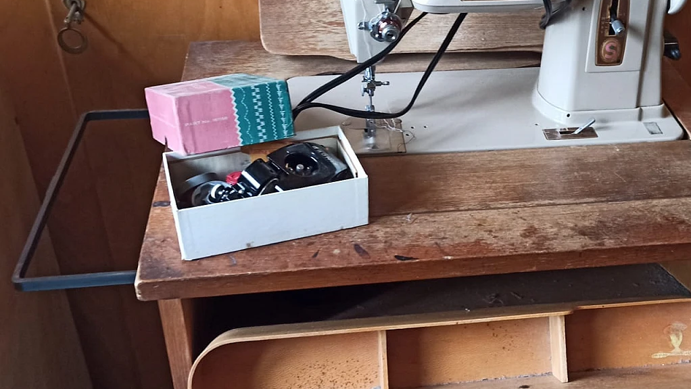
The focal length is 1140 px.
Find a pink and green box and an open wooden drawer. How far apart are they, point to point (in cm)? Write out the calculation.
Pink and green box: at (219, 113), depth ≈ 91.0 cm
Open wooden drawer: at (461, 364), depth ≈ 96.7 cm
Difference across the image ≈ 28.7 cm
Depth difference = 96.7 − 91.0 = 5.7 cm
Distance = √(difference across the image² + depth difference²) = √(28.7² + 5.7²) = 29.3 cm
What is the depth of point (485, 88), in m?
1.125
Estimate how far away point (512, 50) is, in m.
1.199
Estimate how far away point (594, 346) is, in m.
0.980
